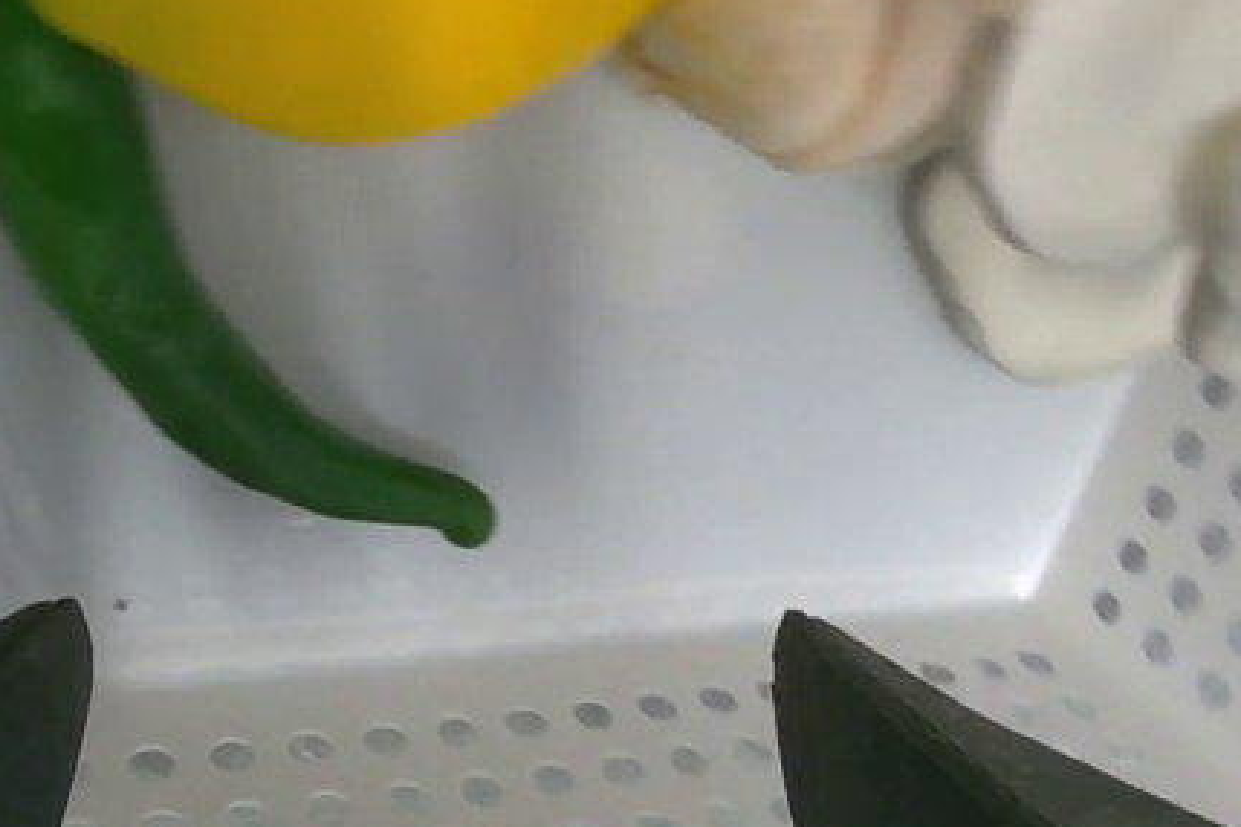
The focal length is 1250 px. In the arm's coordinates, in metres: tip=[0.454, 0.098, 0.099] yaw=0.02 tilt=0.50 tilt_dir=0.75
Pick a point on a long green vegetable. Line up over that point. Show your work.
Long green vegetable: at (27, 99)
Where the gripper would land: (282, 376)
Gap right in the picture ≈ -0.032 m
Gap up in the picture ≈ 0.053 m
Picture right, in the arm's axes = (cos(yaw), sin(yaw)) = (cos(0.02), sin(0.02)) = (1.000, 0.020)
Picture up, in the arm's axes = (-sin(yaw), cos(yaw)) = (-0.020, 1.000)
Move = gap right × picture right + gap up × picture up = -0.032 × (1.000, 0.020) + 0.053 × (-0.020, 1.000) = (-0.033, 0.052) m
Goal = tip + move = (0.454, 0.098) + (-0.033, 0.052) = (0.421, 0.150) m
Length of the move = √((-0.033)² + 0.052²) = 0.062 m
Lined up to begin with (within 0.02 m)? 0.062 ≥ 0.02, so no
